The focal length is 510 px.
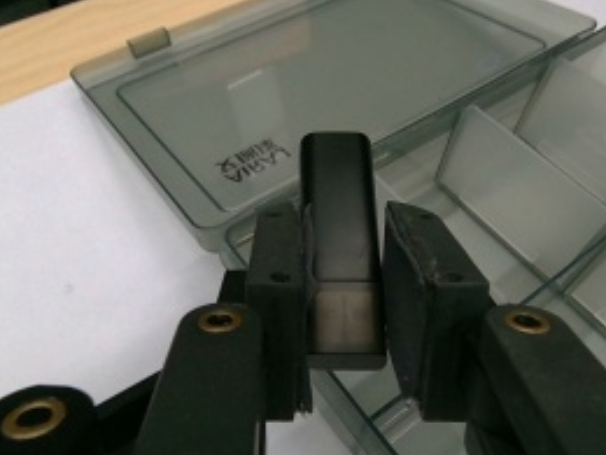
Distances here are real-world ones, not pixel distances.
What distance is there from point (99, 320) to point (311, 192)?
3.94 inches

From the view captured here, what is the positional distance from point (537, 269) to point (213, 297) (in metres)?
0.116

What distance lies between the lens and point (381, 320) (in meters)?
0.096

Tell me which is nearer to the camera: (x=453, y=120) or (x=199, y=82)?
(x=453, y=120)

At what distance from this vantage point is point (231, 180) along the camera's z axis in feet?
0.626

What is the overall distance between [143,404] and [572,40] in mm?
217

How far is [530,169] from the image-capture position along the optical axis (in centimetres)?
16.2

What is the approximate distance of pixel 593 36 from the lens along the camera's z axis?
8.11 inches

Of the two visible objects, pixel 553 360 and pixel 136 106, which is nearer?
pixel 553 360

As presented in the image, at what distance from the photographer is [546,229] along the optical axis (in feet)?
0.548

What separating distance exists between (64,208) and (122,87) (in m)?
0.064

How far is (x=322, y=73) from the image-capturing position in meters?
0.239

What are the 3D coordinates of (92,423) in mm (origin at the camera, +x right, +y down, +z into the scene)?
(-26, 24, 61)

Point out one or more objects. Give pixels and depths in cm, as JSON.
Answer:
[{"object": "small black block", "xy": [341, 246], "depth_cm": 10.2}]

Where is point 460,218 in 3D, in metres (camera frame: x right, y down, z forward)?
(0.061, -0.004, 0.195)

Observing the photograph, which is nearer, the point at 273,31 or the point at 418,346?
the point at 418,346

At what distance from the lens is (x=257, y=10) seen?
270mm

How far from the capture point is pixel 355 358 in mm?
94
